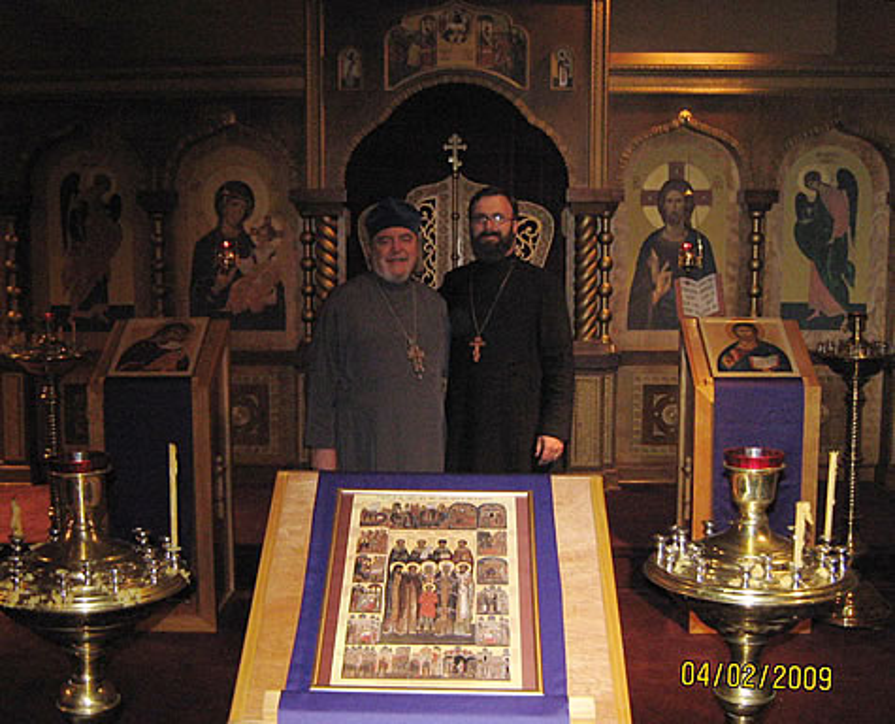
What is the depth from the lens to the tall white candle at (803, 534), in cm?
193.6
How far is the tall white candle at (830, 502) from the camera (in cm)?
210.0
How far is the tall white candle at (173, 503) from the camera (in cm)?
210.7
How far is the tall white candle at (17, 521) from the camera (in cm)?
207.0
